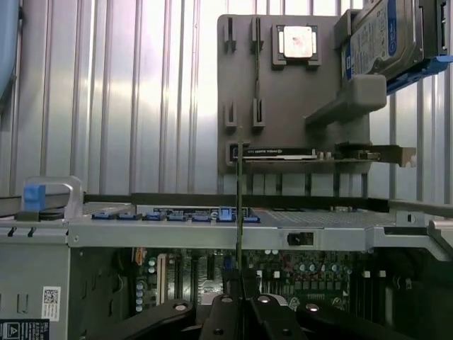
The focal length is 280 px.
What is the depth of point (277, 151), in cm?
29.9
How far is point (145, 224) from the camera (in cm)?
20.8
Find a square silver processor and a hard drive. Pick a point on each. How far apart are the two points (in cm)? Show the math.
Square silver processor: at (298, 37), depth ≈ 36.4 cm
Hard drive: at (398, 35), depth ≈ 25.7 cm
Offset across the image ≈ 8.3 cm
Depth offset = 36.4 - 25.7 = 10.7 cm
Distance = sqrt(offset across the image^2 + depth offset^2) = sqrt(8.3^2 + 10.7^2) = 13.5 cm
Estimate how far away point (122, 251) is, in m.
0.31
